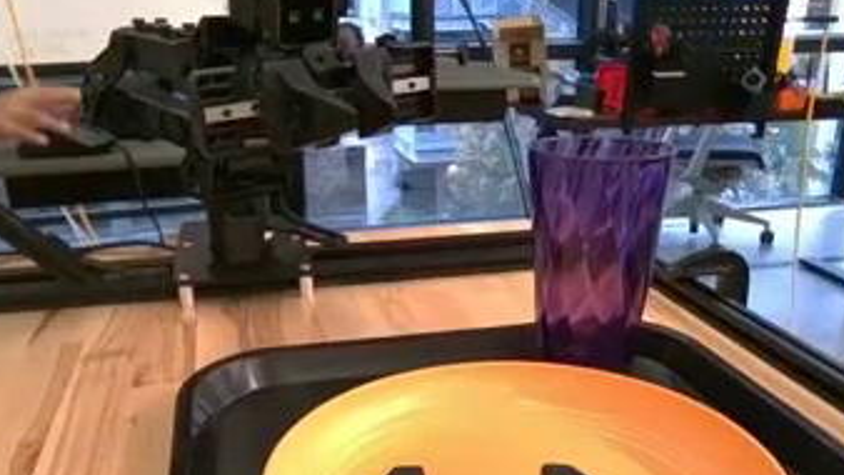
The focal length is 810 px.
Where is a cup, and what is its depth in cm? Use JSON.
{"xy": [603, 178], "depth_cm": 47.6}
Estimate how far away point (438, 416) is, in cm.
48.6
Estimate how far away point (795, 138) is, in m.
3.77
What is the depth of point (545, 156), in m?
0.49
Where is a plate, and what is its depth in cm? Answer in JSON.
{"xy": [475, 421], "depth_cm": 48.6}
